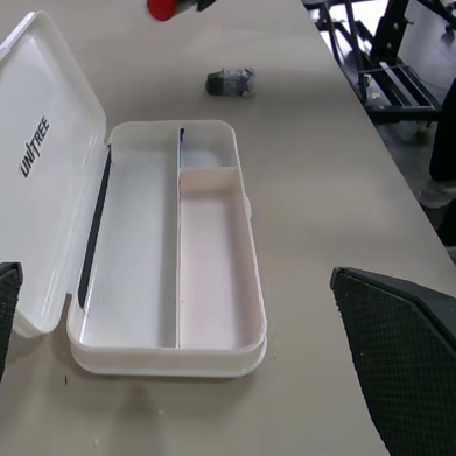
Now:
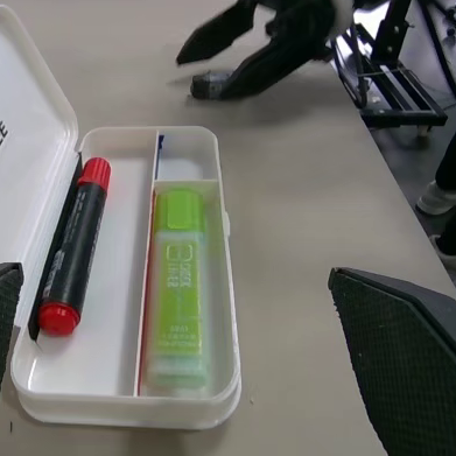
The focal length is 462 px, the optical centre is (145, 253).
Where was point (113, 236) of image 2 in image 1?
[143, 217]
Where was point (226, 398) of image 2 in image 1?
[254, 350]
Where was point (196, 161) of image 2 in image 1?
[215, 151]
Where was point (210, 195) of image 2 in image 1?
[231, 181]
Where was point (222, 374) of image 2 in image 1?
[249, 331]
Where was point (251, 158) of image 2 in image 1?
[264, 148]
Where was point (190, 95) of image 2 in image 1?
[206, 91]
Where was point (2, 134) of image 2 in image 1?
[45, 127]
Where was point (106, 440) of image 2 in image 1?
[149, 389]
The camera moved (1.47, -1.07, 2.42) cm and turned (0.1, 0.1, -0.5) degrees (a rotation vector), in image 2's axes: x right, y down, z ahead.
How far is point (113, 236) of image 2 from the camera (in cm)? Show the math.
Same point in image 1: (143, 217)
Lens distortion: small
Without the rotation = (143, 217) rotated by (-0.1, -0.1, 0.5) degrees = (143, 218)
Disparity in x = 143 - 113 = 30 px
Pixels from centre = 143 - 145 = -2 px
Depth = (focal length · move right - pixels from centre · move ahead) / disparity = (462 · 1.47 - (-2) · 2.42) / 30 = (679.14 - (-4.84)) / 30 = 683.98 / 30 = 22.8 cm
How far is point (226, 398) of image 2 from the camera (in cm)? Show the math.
Same point in image 1: (254, 350)
Lens distortion: small
Without the rotation = (254, 350) rotated by (-0.1, -0.1, 0.5) degrees = (252, 352)
Disparity in y = 352 - 398 = -46 px
Pixels from centre = 352 - 253 = 99 px
Depth = (focal length · move down - pixels from centre · move ahead) / disparity = (462 · (-1.07) - 99 · 2.42) / (-46) = (-494.34 - 239.58) / (-46) = -733.92 / (-46) = 16.0 cm
